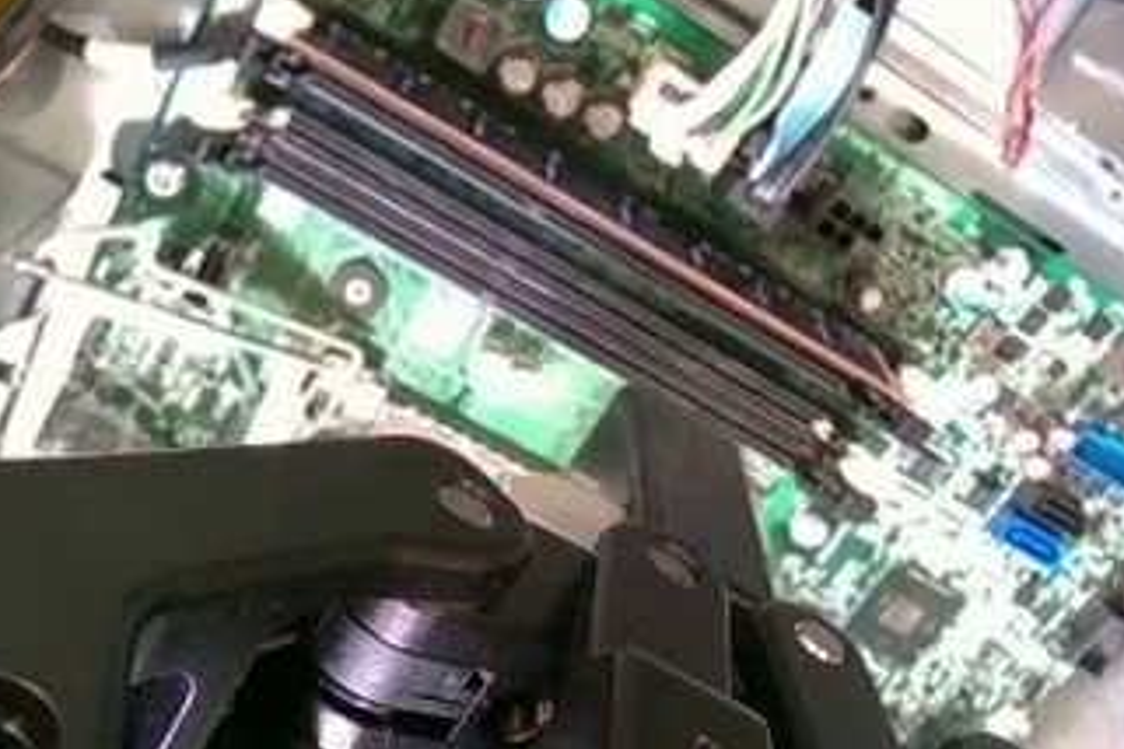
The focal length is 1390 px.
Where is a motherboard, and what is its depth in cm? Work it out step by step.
Position in the image: (992, 460)
Opposite edges: (208, 127), (1118, 653)
Span in pixels = sqrt((1118 - 208)^2 + (653 - 127)^2) = 1051 px
Actual span: about 23.2 cm
Depth = focal length * actual span / span in pixels = 1390 * 23.2 / 1051 = 30.7 cm
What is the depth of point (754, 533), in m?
0.145
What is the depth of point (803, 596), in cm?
32.7
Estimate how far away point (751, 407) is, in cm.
29.7
